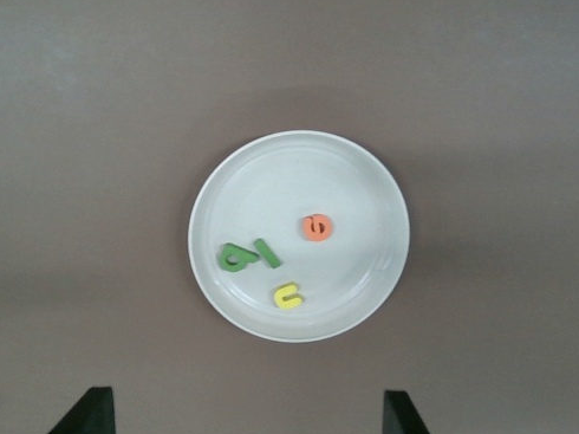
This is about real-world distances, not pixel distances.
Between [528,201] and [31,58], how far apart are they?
46.6 cm

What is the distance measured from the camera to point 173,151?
40.9 cm

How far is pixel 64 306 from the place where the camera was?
0.437 meters

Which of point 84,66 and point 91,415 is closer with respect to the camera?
point 91,415

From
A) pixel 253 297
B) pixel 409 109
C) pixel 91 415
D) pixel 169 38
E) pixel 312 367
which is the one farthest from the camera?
pixel 312 367

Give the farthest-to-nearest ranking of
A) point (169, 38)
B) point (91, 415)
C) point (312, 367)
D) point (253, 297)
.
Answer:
point (312, 367)
point (253, 297)
point (169, 38)
point (91, 415)

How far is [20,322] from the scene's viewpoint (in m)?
0.438

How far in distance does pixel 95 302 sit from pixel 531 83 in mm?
454

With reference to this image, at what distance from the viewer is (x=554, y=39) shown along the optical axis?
1.334 feet

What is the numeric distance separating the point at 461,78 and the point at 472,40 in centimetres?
3.2

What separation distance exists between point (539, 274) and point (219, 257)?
0.320m

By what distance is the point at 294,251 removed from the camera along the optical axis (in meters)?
0.434

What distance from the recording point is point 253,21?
388mm

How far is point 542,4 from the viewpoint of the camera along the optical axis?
1.309 feet

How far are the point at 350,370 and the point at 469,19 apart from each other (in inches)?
13.79

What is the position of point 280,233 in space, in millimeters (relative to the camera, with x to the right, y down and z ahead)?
(-8, 16, 429)

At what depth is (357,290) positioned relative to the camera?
1.448ft

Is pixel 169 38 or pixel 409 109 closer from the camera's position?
pixel 169 38

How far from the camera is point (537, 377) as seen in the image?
1.603 feet

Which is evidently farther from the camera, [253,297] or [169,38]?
[253,297]

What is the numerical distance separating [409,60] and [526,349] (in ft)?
1.054

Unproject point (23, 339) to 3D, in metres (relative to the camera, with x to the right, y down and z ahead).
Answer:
(-0.265, 0.122, 0.443)

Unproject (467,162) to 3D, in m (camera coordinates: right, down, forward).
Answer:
(0.165, -0.050, 0.428)
